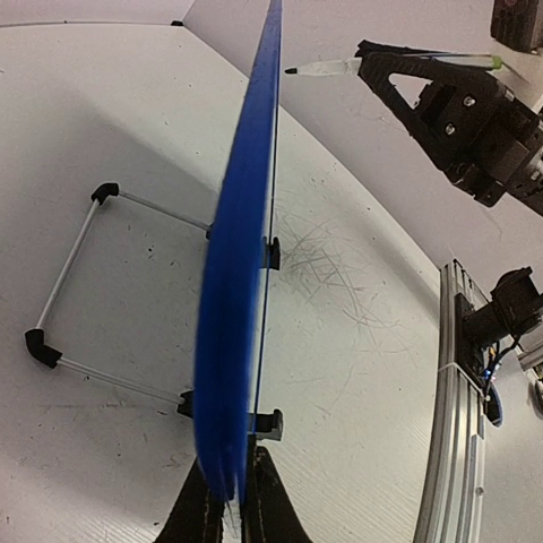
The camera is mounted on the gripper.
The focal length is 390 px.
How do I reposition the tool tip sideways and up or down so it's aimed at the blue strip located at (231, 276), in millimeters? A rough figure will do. left 1; up 65
